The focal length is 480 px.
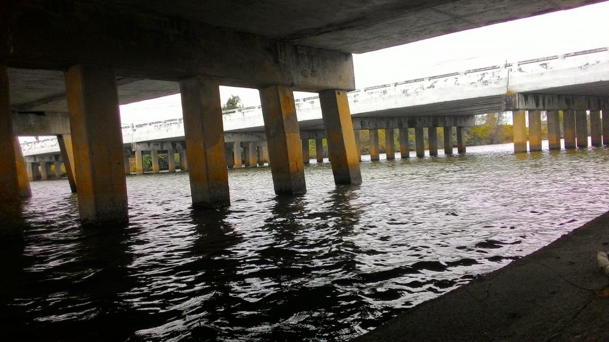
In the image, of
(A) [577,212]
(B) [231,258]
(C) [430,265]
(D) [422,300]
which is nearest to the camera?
(D) [422,300]

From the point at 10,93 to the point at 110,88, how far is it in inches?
423

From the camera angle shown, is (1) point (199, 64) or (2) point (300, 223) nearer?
(2) point (300, 223)

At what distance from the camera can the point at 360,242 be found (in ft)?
22.3

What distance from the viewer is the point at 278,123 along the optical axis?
47.2 ft

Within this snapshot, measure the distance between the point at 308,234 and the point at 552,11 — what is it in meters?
9.56

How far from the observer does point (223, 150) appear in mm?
12398

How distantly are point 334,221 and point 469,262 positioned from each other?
153 inches

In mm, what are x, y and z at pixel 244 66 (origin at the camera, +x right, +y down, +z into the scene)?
(-1592, -2772, 12805)

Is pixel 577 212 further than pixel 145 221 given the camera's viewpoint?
No

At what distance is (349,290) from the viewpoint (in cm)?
460

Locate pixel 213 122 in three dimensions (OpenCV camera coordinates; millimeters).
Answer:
(-2304, -1241, 12211)

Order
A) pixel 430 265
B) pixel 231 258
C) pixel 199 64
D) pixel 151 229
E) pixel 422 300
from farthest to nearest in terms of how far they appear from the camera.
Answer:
pixel 199 64
pixel 151 229
pixel 231 258
pixel 430 265
pixel 422 300

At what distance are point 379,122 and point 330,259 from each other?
115ft

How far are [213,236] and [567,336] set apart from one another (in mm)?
6174

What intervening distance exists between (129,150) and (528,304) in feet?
188

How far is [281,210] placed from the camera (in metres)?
11.0

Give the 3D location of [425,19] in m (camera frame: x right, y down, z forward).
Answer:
(3.17, -3.97, 12.66)

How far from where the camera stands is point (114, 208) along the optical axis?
33.8 feet

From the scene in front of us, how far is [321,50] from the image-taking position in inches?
611

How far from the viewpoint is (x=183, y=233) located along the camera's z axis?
28.8ft

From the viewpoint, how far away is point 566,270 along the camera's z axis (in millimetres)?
4047
